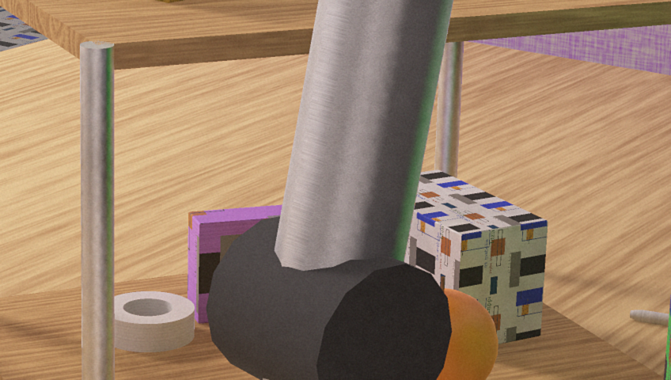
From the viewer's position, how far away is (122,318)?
1.263 metres

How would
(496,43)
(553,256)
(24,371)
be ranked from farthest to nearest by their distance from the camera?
1. (496,43)
2. (553,256)
3. (24,371)

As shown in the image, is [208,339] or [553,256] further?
[553,256]

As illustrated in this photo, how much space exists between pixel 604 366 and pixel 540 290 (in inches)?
2.67

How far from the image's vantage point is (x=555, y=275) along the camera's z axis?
146.5 cm

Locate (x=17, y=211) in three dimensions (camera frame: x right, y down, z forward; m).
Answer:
(-0.248, 0.017, 1.567)

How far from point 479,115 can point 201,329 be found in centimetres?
64.5

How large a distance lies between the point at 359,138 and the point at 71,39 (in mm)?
239

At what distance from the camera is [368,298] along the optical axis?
2.790 ft

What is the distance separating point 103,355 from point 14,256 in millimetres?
445

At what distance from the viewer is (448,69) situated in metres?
1.443

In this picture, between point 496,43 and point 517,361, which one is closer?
point 517,361

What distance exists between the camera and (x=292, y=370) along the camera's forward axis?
859mm

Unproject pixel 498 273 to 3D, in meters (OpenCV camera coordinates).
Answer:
(0.103, 0.053, 1.275)

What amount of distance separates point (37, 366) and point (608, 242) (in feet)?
1.644

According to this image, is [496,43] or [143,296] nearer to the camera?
[143,296]

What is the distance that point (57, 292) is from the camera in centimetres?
135.9

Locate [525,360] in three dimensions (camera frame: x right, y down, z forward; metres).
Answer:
(0.120, 0.107, 1.268)

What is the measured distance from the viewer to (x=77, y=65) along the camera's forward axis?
2.026 m

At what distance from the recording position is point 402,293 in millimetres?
862

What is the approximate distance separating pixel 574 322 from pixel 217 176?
43.7 centimetres

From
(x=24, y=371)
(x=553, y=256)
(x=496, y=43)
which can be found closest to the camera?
(x=24, y=371)

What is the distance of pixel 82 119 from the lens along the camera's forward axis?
1.003 m
